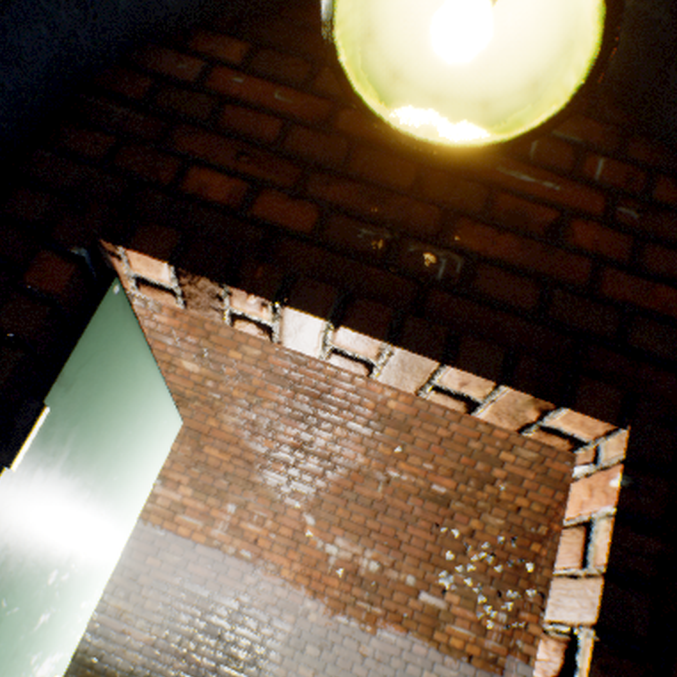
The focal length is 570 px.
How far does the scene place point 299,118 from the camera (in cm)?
137

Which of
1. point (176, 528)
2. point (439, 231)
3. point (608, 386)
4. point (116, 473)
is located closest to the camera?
point (608, 386)

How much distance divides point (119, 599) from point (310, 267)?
5.08 meters

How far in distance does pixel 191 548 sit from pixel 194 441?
1.06 m

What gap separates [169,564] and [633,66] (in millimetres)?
5260

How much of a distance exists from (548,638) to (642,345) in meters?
0.60

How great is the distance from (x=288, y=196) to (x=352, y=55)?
0.96 feet

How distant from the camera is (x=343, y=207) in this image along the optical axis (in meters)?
1.27

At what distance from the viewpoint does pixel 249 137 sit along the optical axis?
1323 millimetres

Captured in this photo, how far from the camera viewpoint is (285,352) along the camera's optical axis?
18.3ft

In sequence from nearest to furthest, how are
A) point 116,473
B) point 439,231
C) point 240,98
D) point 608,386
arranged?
point 608,386
point 439,231
point 240,98
point 116,473

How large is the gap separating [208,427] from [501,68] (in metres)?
5.03

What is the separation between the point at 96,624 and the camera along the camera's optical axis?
16.1 ft

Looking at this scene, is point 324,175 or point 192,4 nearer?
point 324,175

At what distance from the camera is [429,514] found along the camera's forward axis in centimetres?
563

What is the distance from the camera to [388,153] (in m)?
1.35

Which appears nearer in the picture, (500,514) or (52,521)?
(52,521)

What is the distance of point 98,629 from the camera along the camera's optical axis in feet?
16.1

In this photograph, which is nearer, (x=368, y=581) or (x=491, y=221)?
(x=491, y=221)

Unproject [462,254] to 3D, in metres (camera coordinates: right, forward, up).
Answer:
(0.26, 1.26, 0.17)

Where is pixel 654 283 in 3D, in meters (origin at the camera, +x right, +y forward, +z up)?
(0.66, 1.28, 0.11)

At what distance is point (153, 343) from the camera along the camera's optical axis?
18.7 ft

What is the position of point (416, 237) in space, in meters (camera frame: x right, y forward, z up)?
(0.16, 1.26, 0.21)
